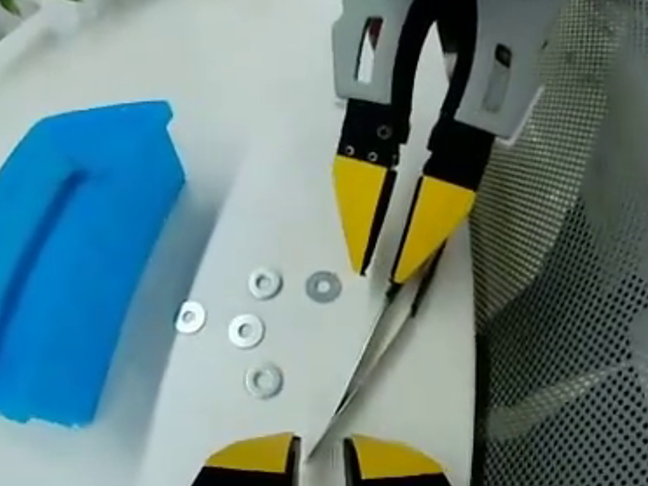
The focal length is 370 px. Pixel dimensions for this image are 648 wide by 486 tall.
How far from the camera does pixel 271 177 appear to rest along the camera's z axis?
0.210 metres

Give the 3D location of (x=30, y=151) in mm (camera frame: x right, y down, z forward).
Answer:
(-194, -63, 182)

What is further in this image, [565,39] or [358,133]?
[565,39]

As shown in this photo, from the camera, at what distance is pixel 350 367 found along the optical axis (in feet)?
0.485

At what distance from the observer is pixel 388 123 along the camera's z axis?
0.128 meters

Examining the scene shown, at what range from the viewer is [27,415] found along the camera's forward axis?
0.324 ft

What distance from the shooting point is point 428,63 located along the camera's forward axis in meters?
0.280

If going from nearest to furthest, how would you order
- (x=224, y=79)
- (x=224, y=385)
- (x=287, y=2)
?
(x=224, y=385) < (x=224, y=79) < (x=287, y=2)

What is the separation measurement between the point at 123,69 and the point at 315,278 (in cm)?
33.0

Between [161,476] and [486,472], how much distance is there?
14.3cm

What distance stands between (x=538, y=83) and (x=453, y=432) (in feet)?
0.453

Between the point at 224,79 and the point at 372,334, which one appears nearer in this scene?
the point at 372,334

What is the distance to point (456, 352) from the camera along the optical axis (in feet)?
0.487

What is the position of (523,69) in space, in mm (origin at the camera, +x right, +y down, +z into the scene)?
(70, -62, 106)

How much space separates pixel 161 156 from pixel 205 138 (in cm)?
6.0

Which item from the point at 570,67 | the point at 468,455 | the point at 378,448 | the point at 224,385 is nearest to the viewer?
the point at 378,448

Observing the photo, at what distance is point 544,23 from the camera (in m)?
0.097

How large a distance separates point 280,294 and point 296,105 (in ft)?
0.481

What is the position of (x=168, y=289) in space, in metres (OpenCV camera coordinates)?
(-0.078, 0.023, 0.172)

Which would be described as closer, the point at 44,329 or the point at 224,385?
the point at 44,329

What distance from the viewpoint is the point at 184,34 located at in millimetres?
352

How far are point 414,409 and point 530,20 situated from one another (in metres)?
0.157

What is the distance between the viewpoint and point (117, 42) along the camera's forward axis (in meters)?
0.373
